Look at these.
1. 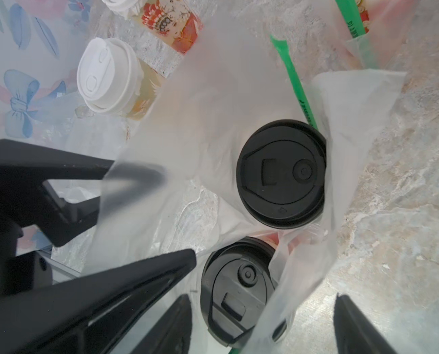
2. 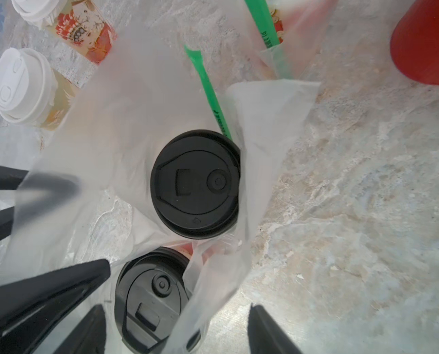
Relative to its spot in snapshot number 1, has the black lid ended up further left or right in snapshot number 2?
Left.

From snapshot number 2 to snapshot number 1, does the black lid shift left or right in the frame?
Right.

